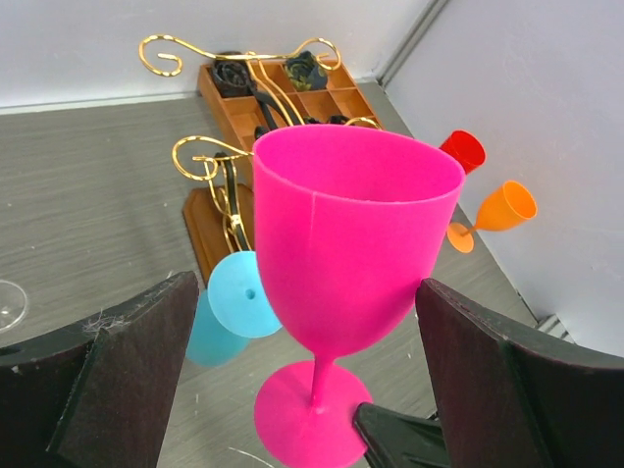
[INFO] farther one between the spot at pixel [113, 370] and the spot at pixel [33, 203]: the spot at pixel [33, 203]
[INFO] farther from camera (the spot at pixel [186, 234] vs the spot at pixel [324, 353]): the spot at pixel [186, 234]
[INFO] nearer the camera, the spot at pixel [546, 252] or the spot at pixel [59, 78]: the spot at pixel [59, 78]
[INFO] estimated depth of the spot at pixel [416, 208]: 117 millimeters
[INFO] Euclidean distance the spot at pixel [324, 353] to the spot at pixel [546, 252]: 844 millimeters
